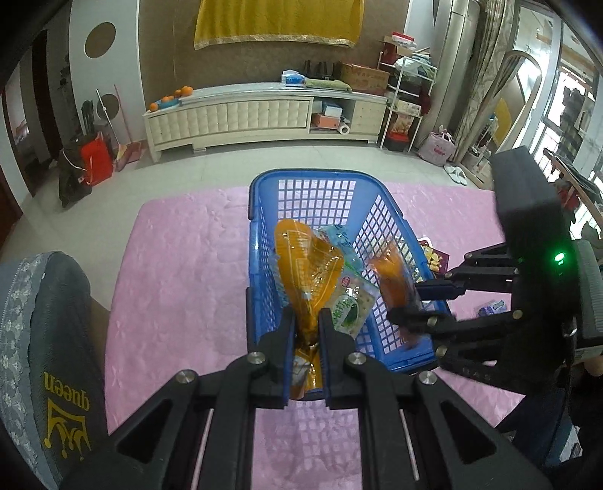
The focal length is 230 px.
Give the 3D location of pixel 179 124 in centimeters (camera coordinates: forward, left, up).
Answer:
(116.2, 82.0, 83.3)

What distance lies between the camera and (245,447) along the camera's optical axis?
0.041 m

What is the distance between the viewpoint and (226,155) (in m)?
1.364

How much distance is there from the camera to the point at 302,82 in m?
1.230

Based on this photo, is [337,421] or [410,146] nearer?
[337,421]

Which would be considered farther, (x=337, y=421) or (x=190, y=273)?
(x=190, y=273)

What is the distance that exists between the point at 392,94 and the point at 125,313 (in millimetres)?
1903

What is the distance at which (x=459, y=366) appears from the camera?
9.7cm

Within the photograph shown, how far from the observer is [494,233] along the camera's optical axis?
1.597 ft

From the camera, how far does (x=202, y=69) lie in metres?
1.163

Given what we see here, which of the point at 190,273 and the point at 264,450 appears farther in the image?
the point at 190,273

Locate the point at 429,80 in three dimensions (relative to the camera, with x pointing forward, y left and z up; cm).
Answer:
(118.5, -93.6, 130.7)

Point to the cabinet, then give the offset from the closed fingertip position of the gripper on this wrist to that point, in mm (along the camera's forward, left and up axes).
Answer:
(233, 117), offset (1128, 467, 911)

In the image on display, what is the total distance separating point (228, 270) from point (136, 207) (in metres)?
1.106

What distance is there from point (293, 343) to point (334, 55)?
1992 millimetres

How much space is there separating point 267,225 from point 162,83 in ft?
5.881

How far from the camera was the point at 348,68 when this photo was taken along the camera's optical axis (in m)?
1.244

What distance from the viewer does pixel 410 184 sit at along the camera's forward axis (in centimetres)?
55.3
